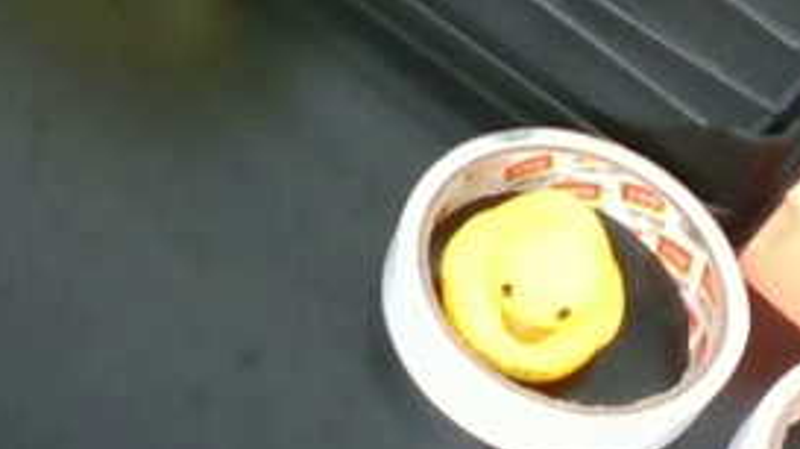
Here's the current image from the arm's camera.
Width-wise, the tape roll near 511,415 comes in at 0.091 meters.
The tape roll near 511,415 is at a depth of 0.437 meters.
